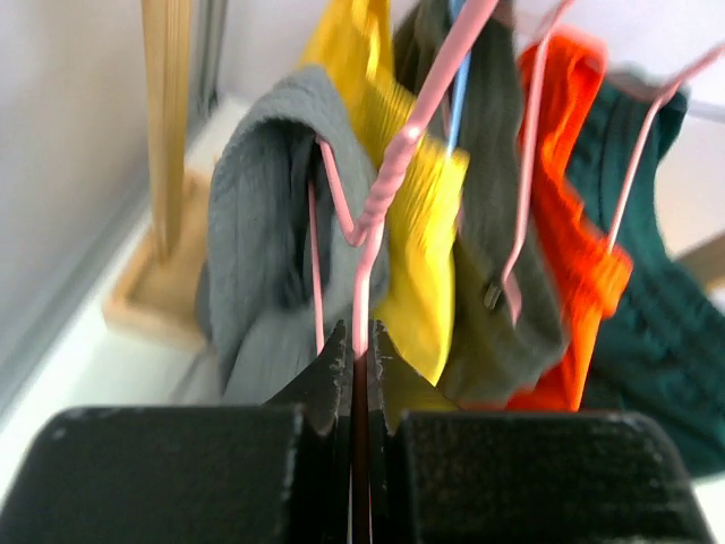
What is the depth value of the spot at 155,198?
The z-distance from the camera to the spot at 155,198 is 18.3 inches.
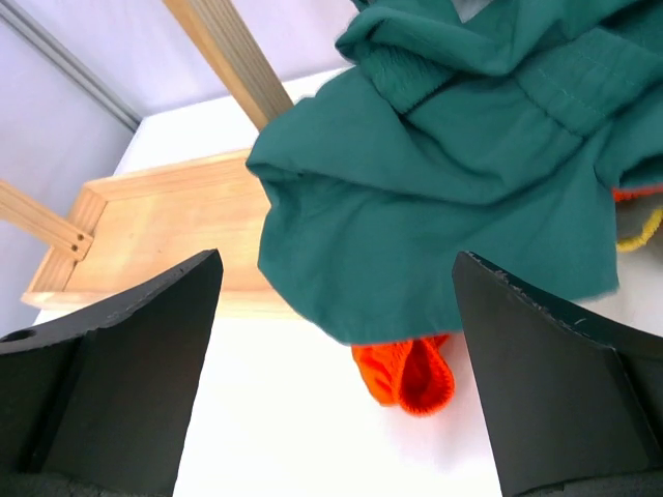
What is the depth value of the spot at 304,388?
The z-distance from the camera to the spot at 304,388 is 16.5 inches.
